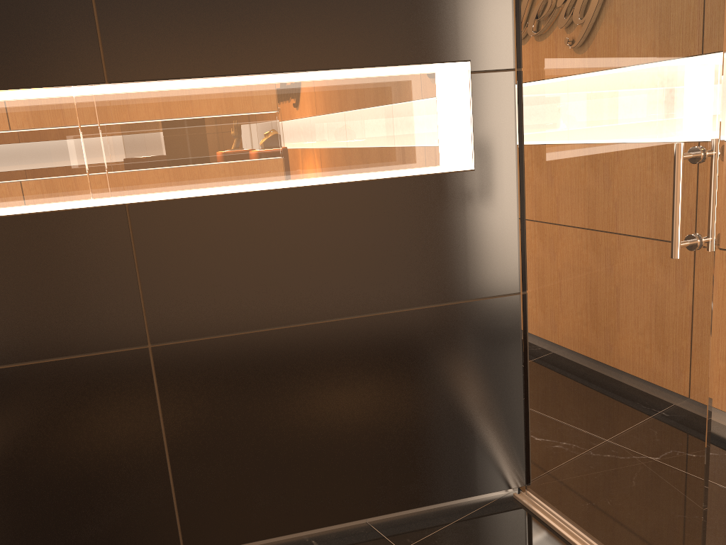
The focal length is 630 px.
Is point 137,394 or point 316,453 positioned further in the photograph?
point 316,453

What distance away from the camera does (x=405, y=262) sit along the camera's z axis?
8.00 ft

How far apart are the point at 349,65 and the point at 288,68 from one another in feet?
0.71

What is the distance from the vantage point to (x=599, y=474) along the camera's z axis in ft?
7.55

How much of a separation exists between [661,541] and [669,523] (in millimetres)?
88

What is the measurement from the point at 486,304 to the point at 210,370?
1115 mm

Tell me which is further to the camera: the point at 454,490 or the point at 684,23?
the point at 454,490

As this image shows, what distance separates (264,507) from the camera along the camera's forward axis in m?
2.52

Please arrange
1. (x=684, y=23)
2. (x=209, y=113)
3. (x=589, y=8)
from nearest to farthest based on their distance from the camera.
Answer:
(x=684, y=23) → (x=589, y=8) → (x=209, y=113)

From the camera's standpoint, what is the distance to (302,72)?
7.28ft

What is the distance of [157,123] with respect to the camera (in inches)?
84.5

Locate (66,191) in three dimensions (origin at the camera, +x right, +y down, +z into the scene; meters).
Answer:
(-1.00, -0.27, 2.13)

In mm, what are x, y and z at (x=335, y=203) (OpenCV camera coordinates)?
(-101, -257, 2334)

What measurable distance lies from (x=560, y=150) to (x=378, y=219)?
2.29ft

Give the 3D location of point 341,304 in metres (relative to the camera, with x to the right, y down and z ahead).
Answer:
(-0.08, 0.12, 2.42)

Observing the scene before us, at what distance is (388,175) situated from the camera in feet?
7.75

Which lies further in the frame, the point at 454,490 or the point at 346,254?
the point at 454,490

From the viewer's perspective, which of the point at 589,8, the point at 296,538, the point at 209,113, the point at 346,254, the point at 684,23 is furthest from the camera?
the point at 296,538

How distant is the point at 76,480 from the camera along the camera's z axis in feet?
7.64

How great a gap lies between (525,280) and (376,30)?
111cm

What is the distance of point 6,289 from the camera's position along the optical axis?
2.14 meters

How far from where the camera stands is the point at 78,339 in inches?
87.7

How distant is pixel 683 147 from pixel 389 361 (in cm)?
131
